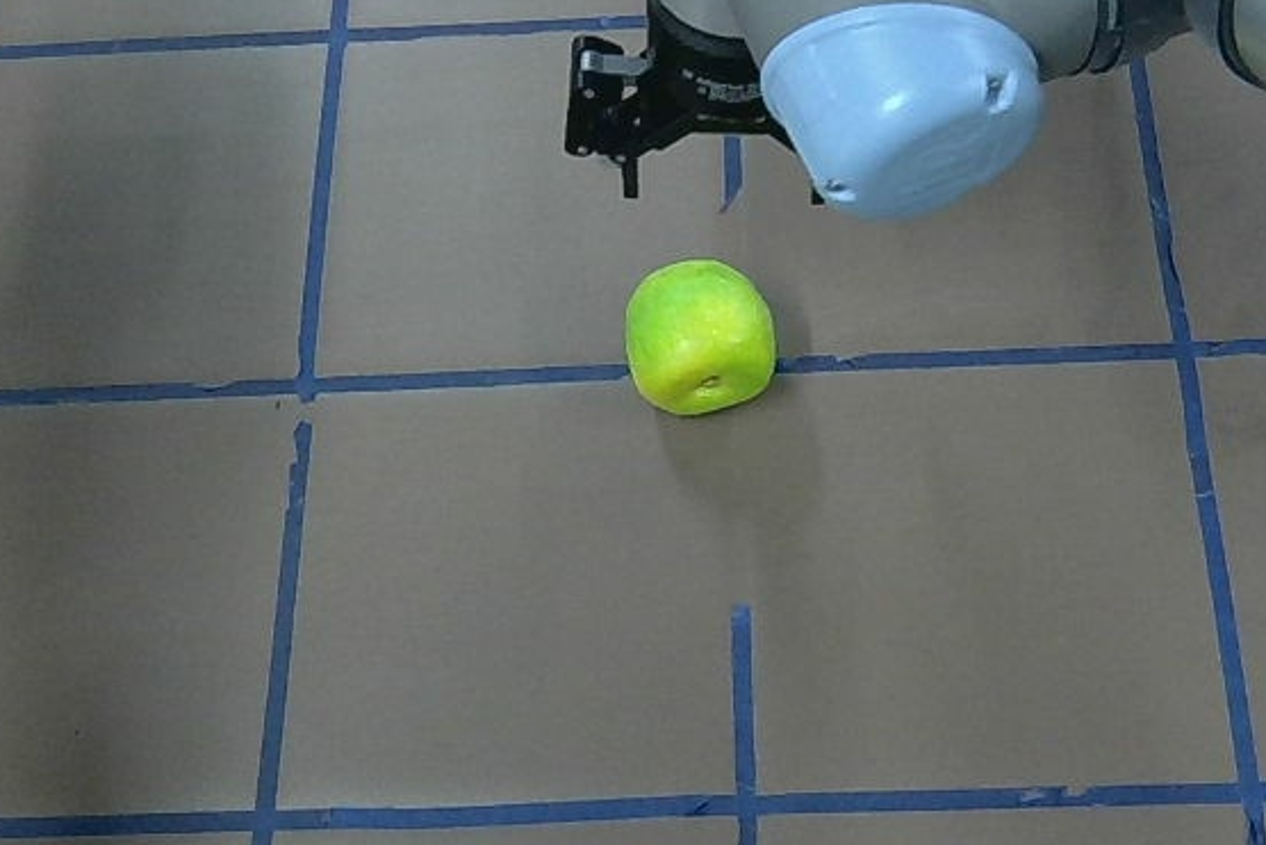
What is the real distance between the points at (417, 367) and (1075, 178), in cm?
39.3
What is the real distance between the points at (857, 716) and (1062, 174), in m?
0.341
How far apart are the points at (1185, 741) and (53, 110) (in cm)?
75.5
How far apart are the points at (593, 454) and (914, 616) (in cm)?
19.3
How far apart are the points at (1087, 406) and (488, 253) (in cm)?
34.8
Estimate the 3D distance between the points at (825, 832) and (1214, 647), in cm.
21.9
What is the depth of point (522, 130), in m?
0.953
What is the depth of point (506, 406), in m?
0.880
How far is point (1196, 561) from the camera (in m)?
0.826
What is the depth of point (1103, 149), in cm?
93.1
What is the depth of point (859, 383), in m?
0.876
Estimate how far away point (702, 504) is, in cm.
85.1
